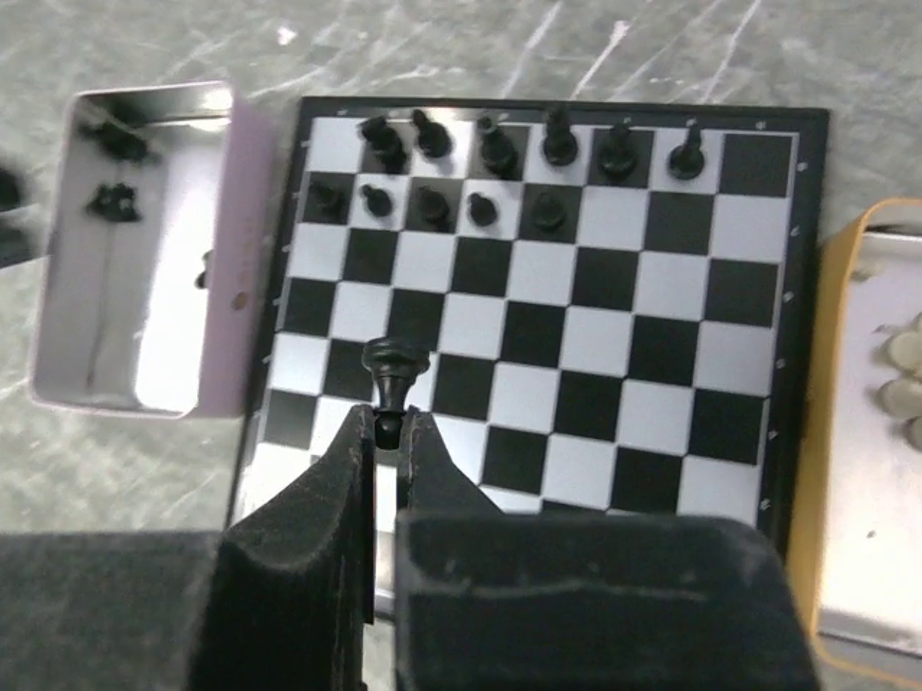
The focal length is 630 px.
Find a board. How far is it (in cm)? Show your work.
Pixel: (612, 330)
Edges: (269, 302), (810, 329)
Size in the image = √((810 - 269)² + (329 - 302)²) = 542 px
Actual size ≈ 27.9 cm
Distance from the camera = focal length · actual size / size in the image = 630 · 27.9 / 542 = 32.4 cm
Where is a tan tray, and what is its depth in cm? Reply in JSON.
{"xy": [906, 565], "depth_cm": 27.7}
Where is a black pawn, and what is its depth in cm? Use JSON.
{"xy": [685, 164], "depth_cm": 30.3}
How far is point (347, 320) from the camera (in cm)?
34.7
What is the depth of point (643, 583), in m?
0.032
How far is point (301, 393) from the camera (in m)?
0.350
